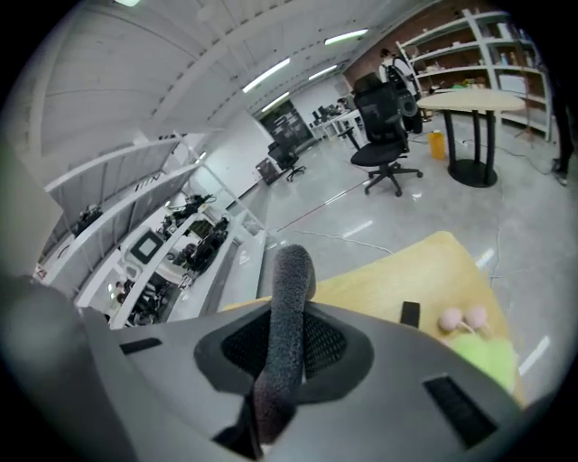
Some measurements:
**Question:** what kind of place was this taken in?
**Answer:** a workshop or lab-like office

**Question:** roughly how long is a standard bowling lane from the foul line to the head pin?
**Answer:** it's about 18 metres, or 60 feet.

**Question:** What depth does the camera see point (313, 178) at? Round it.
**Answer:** 9 feet

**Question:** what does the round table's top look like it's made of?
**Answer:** it looks like light-coloured wood or a wood-look laminate.

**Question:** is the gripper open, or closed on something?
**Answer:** closed on a dark grey fuzzy object

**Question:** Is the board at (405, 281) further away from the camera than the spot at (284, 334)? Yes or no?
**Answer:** yes

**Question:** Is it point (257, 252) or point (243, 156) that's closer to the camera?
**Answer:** point (257, 252)

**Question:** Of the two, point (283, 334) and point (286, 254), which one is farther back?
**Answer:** point (286, 254)

